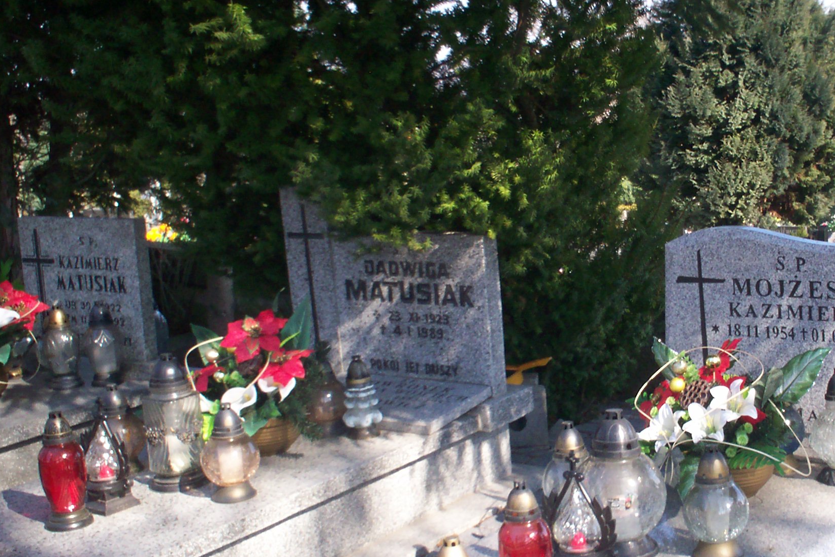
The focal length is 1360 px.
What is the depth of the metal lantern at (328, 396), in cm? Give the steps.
Edge pixels: (333, 374), (322, 435)
Physical size ~ 20.7 cm
Apparent size = sqrt((333 - 322)**2 + (435 - 374)**2) = 62 px
Depth = focal length * physical size / apparent size = 1360 * 20.7 / 62 = 454.1 cm
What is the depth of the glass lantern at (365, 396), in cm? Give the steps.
Edge pixels: (352, 356), (372, 436)
Physical size ~ 26.8 cm
Apparent size = sqrt((372 - 352)**2 + (436 - 356)**2) = 82 px
Depth = focal length * physical size / apparent size = 1360 * 26.8 / 82 = 444.5 cm
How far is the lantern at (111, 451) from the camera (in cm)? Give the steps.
Edge pixels: (98, 400), (129, 507)
Physical size ~ 31.0 cm
Apparent size = sqrt((129 - 98)**2 + (507 - 400)**2) = 111 px
Depth = focal length * physical size / apparent size = 1360 * 31.0 / 111 = 379.8 cm
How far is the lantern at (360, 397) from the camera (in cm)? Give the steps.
Edge pixels: (353, 355), (373, 436)
Physical size ~ 26.9 cm
Apparent size = sqrt((373 - 353)**2 + (436 - 355)**2) = 83 px
Depth = focal length * physical size / apparent size = 1360 * 26.9 / 83 = 440.8 cm
